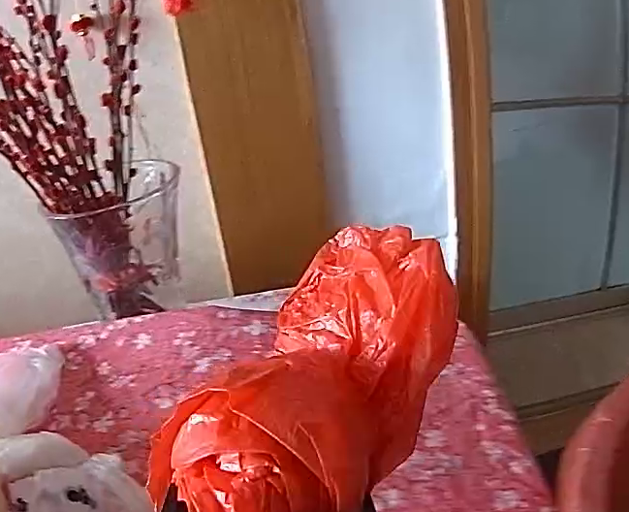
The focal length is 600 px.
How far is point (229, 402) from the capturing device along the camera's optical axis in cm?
10.8

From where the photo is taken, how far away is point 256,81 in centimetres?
77.7

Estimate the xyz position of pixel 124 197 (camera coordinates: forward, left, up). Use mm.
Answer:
(548, 178, 59)

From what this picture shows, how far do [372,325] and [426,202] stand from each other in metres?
0.81

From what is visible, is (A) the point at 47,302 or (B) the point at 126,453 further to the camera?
(A) the point at 47,302

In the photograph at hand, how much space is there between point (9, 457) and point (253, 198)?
0.64m

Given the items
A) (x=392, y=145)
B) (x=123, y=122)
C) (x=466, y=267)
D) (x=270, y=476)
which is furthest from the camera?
(x=466, y=267)

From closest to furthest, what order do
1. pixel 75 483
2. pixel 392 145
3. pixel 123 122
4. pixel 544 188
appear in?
pixel 75 483
pixel 123 122
pixel 392 145
pixel 544 188

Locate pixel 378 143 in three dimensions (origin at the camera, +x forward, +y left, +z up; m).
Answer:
(0.863, -0.094, 0.166)

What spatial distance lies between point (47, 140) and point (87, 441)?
0.31m

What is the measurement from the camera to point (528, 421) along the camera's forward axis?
1164mm

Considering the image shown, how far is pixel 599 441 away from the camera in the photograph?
0.23 meters

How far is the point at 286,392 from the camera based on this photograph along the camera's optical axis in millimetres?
111

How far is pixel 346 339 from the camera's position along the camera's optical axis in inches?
5.18

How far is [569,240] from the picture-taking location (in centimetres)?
136.7

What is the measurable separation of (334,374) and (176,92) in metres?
0.73

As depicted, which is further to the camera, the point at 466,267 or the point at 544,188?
the point at 544,188

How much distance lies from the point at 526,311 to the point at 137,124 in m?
1.05

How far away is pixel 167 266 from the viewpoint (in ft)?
1.87

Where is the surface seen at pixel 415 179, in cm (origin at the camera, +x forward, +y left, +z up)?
(89.8, -15.3, 11.7)

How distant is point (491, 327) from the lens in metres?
1.43

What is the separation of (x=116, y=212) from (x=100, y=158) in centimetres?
6.0

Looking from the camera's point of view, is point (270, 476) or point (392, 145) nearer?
point (270, 476)
